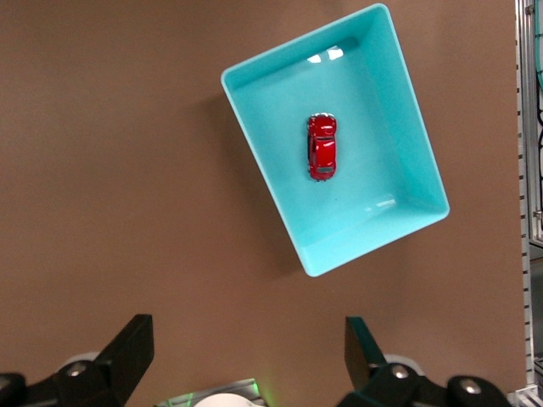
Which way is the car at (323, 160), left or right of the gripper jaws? Right.
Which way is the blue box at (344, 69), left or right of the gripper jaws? Right.
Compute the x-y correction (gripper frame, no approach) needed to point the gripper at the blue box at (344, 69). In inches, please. 4.7 in right, then 8.8 in up.
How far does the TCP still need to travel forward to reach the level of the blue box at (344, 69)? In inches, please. 13.9 in.
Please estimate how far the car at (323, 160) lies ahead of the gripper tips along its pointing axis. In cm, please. 32.3 cm.
